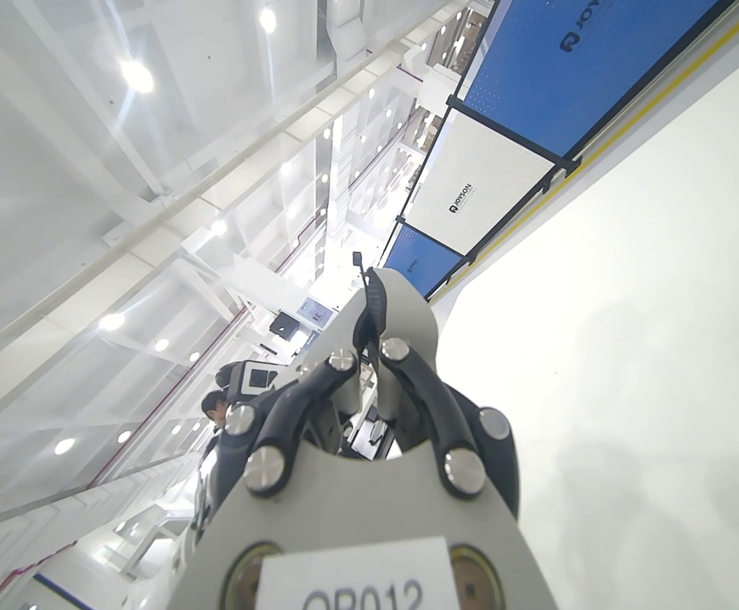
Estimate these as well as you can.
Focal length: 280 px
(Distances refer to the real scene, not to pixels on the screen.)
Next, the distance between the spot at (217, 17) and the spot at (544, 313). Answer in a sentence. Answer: A straight line from the spot at (217, 17) to the spot at (544, 313) would be 4815 mm long.
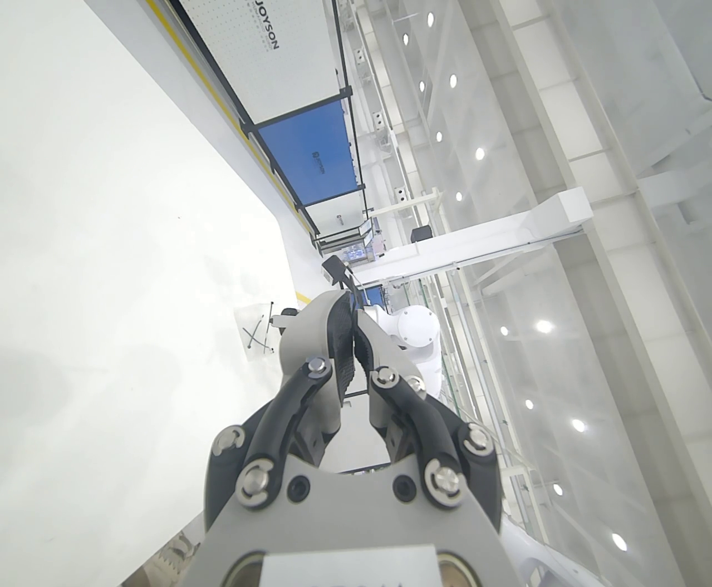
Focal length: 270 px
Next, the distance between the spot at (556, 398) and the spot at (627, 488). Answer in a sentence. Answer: A straight line from the spot at (556, 398) to the spot at (627, 488) would be 1170 mm long.
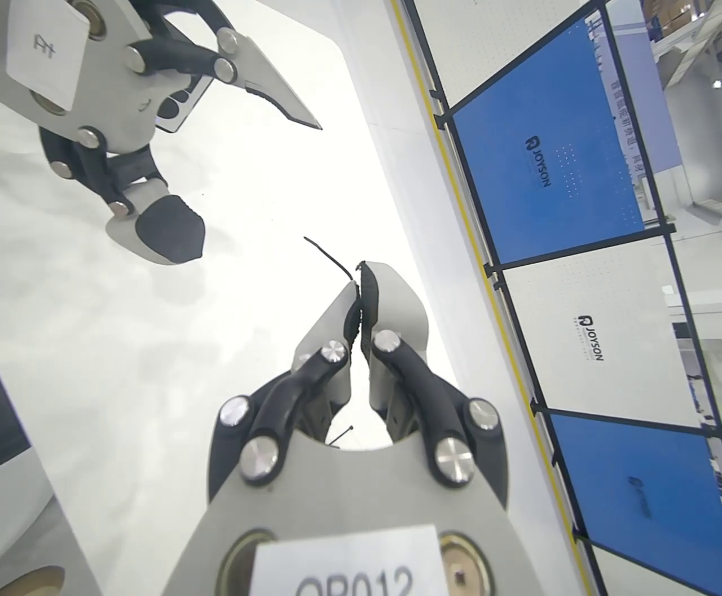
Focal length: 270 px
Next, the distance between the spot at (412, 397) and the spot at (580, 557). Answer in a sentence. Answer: A straight line from the spot at (412, 397) to the spot at (580, 557) would be 3677 mm long.
